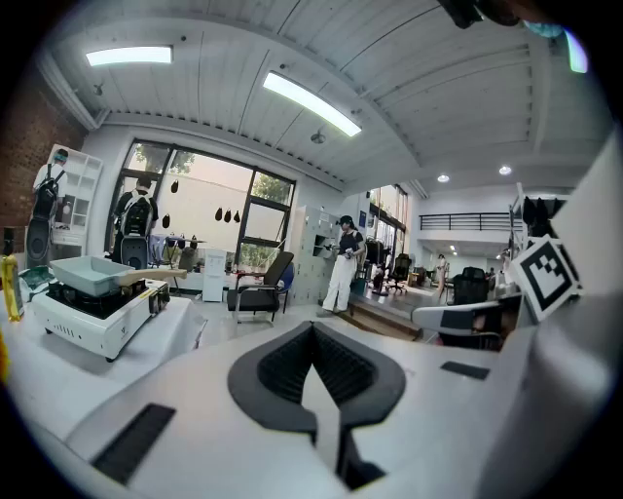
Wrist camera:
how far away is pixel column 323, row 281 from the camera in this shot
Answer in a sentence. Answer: The estimated depth of pixel column 323, row 281 from the camera is 10.0 ft.
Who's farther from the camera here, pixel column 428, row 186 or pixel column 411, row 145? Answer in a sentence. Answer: Between pixel column 428, row 186 and pixel column 411, row 145, the object deeper in the scene is pixel column 428, row 186.
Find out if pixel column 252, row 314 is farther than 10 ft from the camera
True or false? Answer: false
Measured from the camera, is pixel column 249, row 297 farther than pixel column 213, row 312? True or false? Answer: false
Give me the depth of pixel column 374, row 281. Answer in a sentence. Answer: The camera is separated from pixel column 374, row 281 by 14.1 ft.
